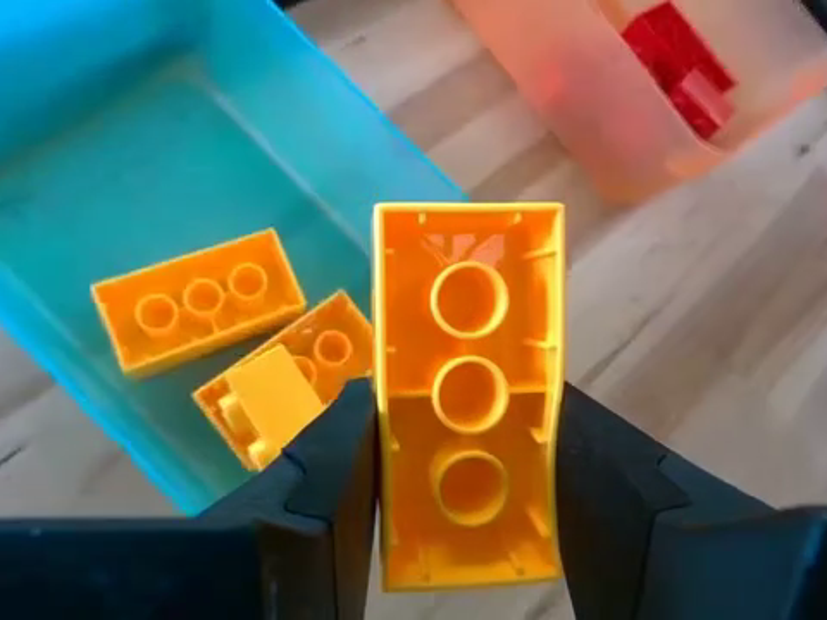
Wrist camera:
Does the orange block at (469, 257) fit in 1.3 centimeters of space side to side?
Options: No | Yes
No
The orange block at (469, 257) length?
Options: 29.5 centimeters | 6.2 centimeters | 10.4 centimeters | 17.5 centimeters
6.2 centimeters
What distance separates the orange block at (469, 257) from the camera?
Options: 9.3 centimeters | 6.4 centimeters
9.3 centimeters
